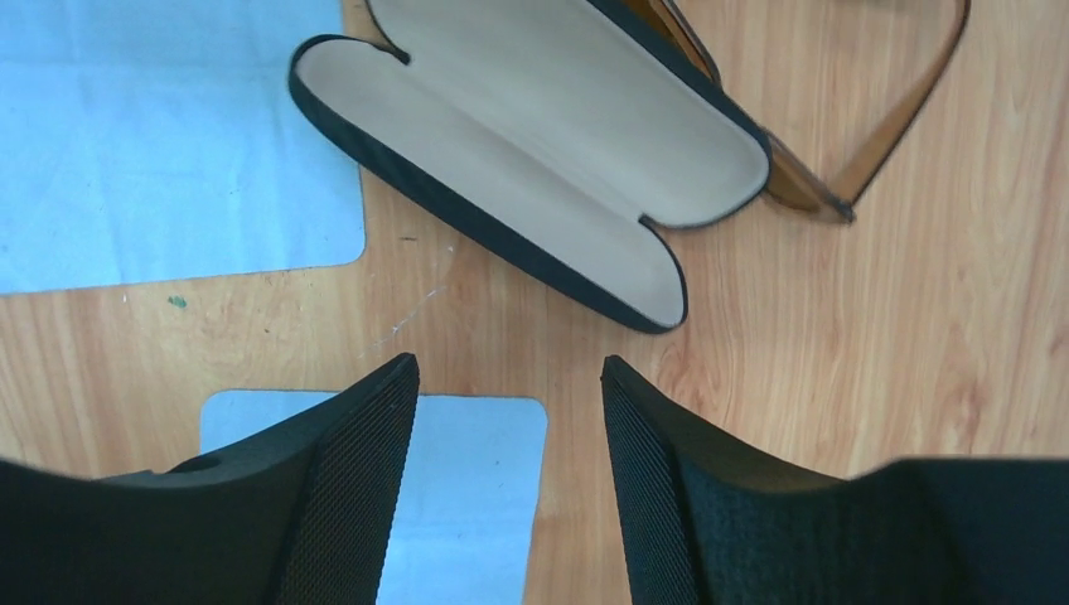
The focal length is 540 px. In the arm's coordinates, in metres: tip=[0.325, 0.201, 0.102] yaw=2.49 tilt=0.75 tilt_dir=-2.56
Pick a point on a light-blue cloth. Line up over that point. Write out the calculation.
Light-blue cloth: pixel (458, 548)
Going straight down, the gripper lands at: (458, 313)
Offset right in the image ≈ -0.002 m
Offset up in the image ≈ -0.111 m
Image right, in the arm's axes = (cos(yaw), sin(yaw)) = (cos(2.49), sin(2.49)) = (-0.795, 0.606)
Image up, in the arm's axes = (-sin(yaw), cos(yaw)) = (-0.606, -0.795)
Move = offset right × image right + offset up × image up = -0.002 × (-0.795, 0.606) + (-0.111) × (-0.606, -0.795) = (0.069, 0.087) m
Target = tip + move = (0.325, 0.201) + (0.069, 0.087) = (0.394, 0.288) m
Distance to move = √(0.069² + 0.087²) = 0.111 m
Lined up to begin with (within 0.02 m)? 0.111 ≥ 0.02, so no
